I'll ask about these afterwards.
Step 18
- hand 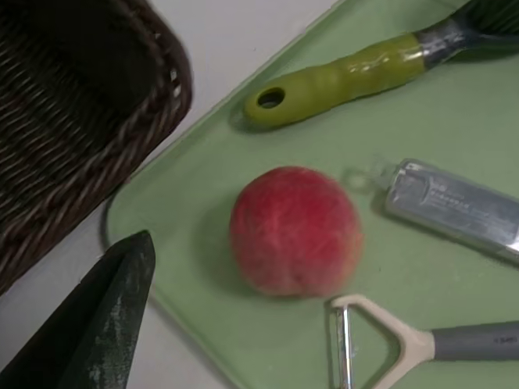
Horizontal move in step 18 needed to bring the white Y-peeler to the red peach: left.
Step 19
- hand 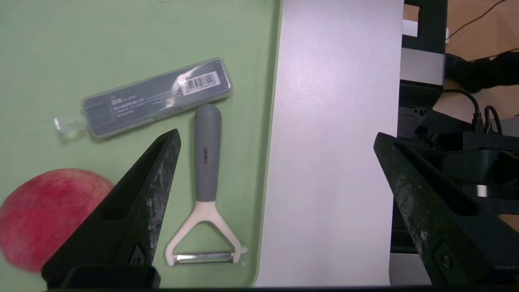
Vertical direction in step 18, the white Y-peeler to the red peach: up.
